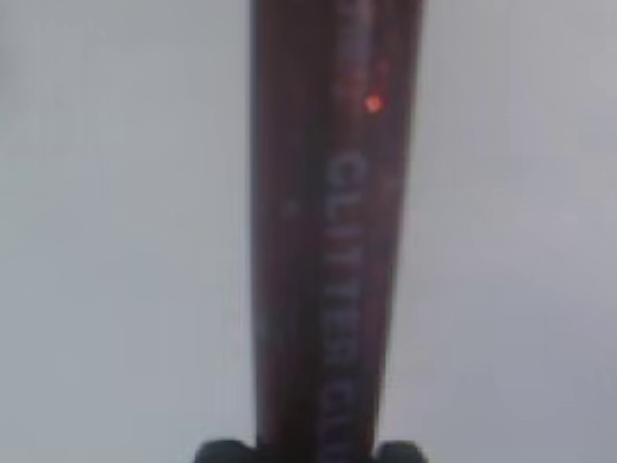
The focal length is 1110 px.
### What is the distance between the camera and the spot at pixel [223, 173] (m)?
0.240

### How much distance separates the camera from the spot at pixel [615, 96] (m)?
0.261

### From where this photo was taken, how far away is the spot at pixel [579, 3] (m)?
0.254

